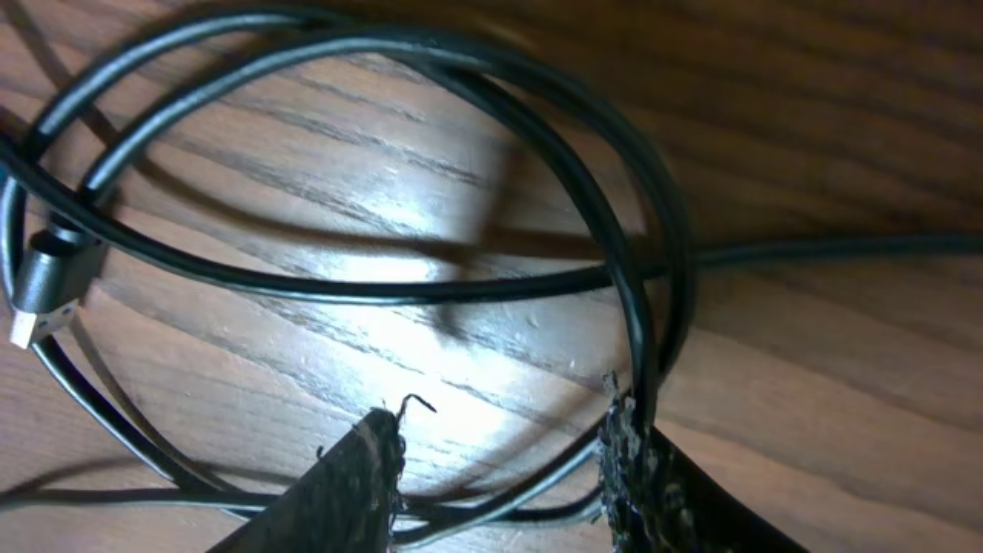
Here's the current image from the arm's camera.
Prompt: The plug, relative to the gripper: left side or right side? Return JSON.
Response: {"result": "left"}

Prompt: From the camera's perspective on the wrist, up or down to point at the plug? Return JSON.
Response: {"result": "up"}

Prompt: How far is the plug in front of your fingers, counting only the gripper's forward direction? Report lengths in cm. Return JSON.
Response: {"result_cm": 2.4}

